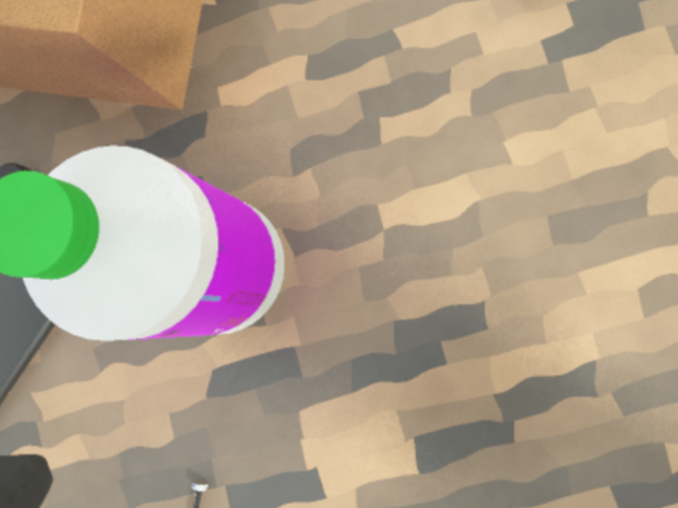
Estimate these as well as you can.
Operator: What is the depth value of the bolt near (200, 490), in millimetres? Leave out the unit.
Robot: 307
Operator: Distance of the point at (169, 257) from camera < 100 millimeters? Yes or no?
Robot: no
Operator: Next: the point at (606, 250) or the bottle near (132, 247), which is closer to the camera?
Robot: bottle near (132, 247)
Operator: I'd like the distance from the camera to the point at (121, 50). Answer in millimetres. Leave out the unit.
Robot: 278
